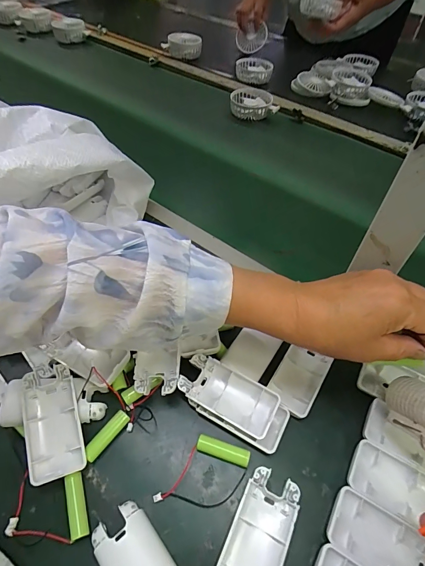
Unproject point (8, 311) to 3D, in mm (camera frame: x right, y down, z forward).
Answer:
(-133, 19, 216)

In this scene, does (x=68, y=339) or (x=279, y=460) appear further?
(x=68, y=339)

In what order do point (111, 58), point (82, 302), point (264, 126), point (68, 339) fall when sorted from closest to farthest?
point (82, 302) → point (68, 339) → point (264, 126) → point (111, 58)

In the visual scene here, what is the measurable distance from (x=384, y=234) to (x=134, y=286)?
0.206 meters

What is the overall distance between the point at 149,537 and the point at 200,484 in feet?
0.184

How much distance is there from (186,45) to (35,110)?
0.662m

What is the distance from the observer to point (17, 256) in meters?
0.213

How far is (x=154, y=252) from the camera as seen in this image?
240 millimetres

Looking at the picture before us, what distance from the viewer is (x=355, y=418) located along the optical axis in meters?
0.331

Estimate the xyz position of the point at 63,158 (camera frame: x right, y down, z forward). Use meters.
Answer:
(-0.161, -0.134, 0.355)

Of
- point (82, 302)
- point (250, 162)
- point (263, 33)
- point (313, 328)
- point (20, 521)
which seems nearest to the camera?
point (82, 302)

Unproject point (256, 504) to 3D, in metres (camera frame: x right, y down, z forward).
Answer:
(0.038, 0.194, 0.288)

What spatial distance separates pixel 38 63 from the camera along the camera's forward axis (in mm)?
812

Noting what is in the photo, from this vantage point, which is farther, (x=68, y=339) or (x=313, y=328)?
(x=68, y=339)

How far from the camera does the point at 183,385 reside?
325mm

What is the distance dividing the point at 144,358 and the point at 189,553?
0.546 ft

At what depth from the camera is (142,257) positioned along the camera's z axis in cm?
24.4

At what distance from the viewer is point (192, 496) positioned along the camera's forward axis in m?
0.291

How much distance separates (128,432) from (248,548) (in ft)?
0.469

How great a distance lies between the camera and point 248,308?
0.250 meters

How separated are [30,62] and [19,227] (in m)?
0.852

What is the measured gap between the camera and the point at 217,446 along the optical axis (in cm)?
30.7

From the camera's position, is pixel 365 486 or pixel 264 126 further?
pixel 264 126
